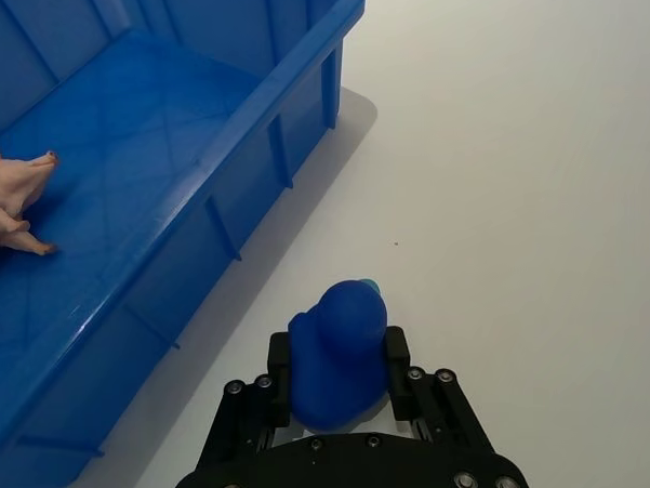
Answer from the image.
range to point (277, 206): 220 millimeters
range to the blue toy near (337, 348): 146 millimeters
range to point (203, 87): 258 millimeters
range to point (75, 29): 249 millimeters
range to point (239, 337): 188 millimeters
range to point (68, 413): 136 millimeters
